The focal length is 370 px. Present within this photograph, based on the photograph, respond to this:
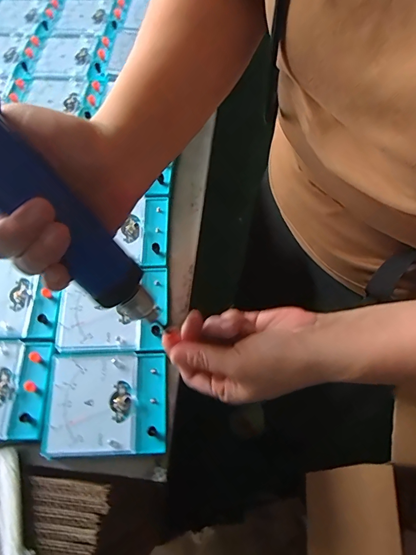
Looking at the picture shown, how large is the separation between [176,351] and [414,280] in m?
0.231

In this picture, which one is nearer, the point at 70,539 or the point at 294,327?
the point at 294,327

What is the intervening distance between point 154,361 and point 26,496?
0.568 feet

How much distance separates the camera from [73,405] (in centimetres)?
34.6

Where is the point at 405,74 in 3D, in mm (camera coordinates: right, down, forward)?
(97, -97, 199)

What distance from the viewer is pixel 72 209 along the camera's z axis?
0.243 meters

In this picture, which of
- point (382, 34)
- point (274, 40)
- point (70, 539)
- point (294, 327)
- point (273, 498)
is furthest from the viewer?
point (273, 498)

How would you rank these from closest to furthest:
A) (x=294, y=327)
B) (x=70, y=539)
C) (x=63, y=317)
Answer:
(x=294, y=327) < (x=70, y=539) < (x=63, y=317)

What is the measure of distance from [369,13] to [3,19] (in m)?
0.688

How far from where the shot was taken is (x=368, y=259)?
0.356 meters

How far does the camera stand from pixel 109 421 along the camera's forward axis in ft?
1.116

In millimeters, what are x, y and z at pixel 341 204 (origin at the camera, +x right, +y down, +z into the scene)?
(120, -62, 348)

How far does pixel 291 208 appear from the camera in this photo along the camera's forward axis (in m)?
0.407

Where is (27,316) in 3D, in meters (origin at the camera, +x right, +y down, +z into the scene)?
(-0.194, 0.045, 0.396)

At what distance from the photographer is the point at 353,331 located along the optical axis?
0.883 ft

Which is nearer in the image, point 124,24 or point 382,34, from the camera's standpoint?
point 382,34

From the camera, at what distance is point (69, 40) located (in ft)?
2.058

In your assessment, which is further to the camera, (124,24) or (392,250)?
(124,24)

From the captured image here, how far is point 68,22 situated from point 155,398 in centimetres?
63.1

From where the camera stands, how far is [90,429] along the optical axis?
0.336 meters

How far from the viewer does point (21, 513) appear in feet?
1.034

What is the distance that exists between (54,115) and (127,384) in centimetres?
23.9

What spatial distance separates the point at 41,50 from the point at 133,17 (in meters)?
0.154
